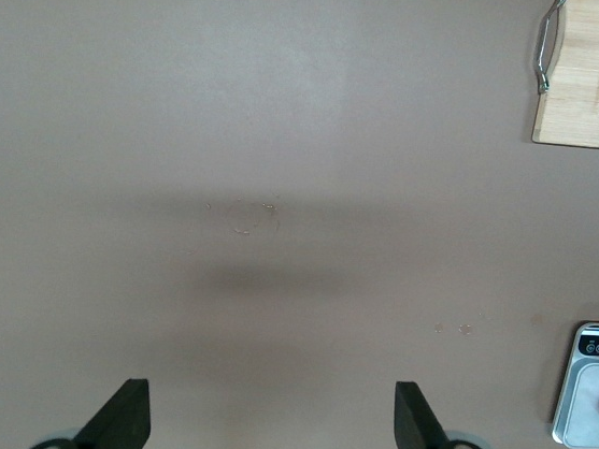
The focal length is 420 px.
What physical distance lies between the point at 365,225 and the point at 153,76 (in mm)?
320

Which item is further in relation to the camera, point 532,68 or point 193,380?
point 193,380

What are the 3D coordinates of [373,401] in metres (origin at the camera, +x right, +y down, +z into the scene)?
(0.111, 0.265, 0.616)

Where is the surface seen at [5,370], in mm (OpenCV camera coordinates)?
(-411, 204, 574)

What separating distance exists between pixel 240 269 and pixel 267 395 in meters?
0.200

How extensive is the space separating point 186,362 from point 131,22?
44.3cm

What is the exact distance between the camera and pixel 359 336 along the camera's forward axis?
0.590 metres

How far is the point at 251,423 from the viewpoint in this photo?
0.614 meters

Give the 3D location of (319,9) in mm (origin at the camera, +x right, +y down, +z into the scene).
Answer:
(24, -252, 490)

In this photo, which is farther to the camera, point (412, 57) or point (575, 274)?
point (575, 274)

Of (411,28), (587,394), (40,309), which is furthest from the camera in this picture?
(587,394)

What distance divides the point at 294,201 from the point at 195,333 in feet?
0.757

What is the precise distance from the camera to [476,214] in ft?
1.831

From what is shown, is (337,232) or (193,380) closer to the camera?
(337,232)

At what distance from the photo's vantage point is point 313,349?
59.1cm

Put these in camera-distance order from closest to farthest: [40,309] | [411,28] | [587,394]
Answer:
[411,28]
[40,309]
[587,394]

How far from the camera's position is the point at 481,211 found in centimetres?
55.7

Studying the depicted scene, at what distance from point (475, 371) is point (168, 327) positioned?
17.84 inches

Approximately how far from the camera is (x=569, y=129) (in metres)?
0.530

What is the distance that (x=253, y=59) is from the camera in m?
0.499

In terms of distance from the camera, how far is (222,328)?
22.65 inches

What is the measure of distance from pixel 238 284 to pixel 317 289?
0.108 metres

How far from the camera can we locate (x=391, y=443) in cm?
63.5
